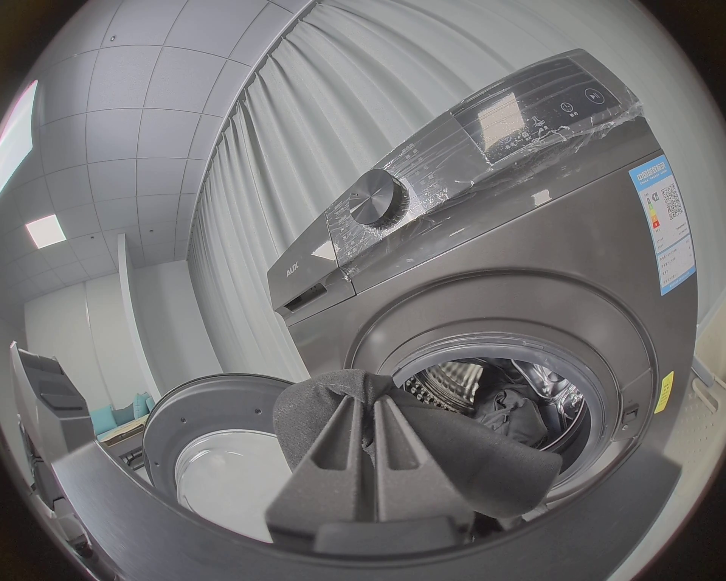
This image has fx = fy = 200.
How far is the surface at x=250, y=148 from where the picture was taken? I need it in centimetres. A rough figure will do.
118 centimeters.
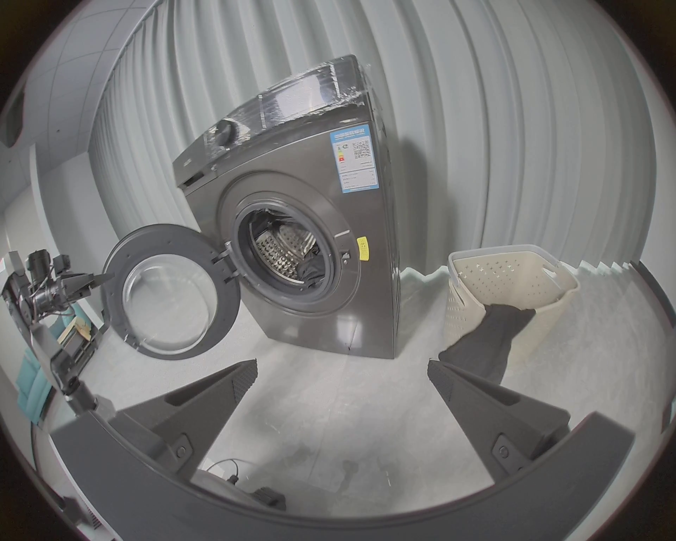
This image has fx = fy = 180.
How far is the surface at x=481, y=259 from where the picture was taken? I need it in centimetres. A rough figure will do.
51 centimeters.
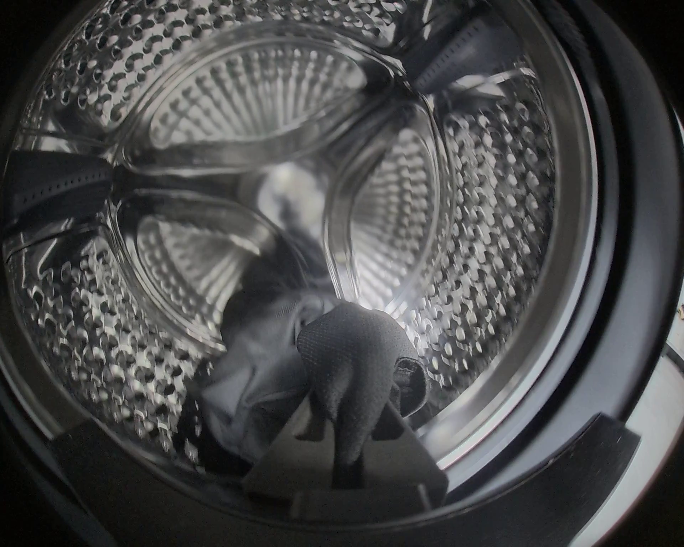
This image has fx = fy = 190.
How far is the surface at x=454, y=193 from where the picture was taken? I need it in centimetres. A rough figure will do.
25 centimeters.
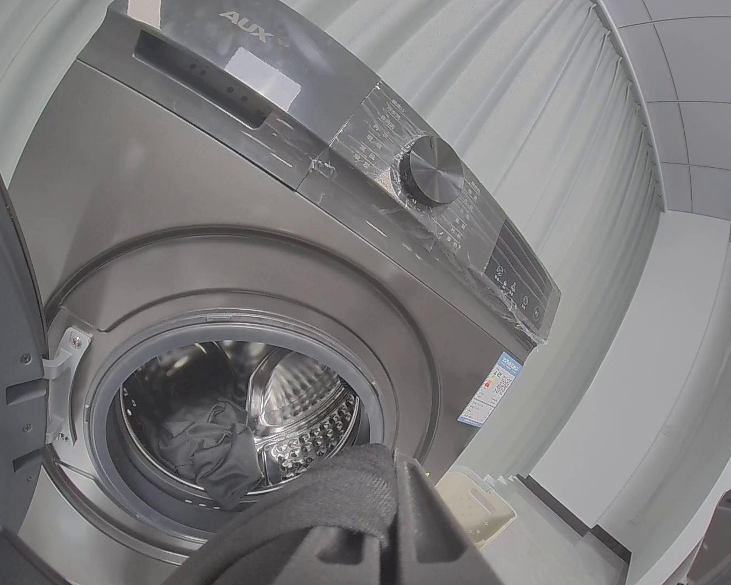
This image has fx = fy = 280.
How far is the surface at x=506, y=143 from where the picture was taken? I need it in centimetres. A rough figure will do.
90 centimeters.
